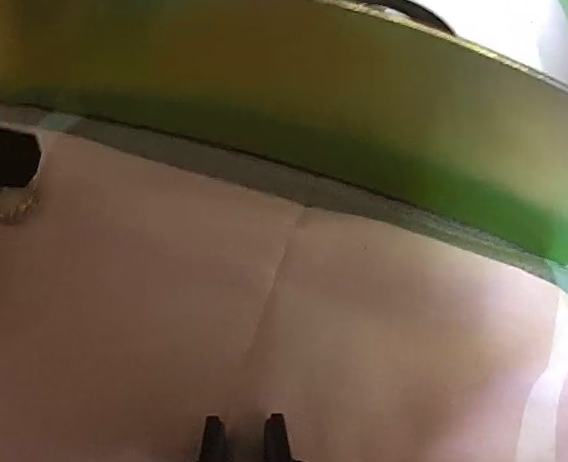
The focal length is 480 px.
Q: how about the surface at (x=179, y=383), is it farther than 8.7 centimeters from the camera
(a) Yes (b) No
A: a
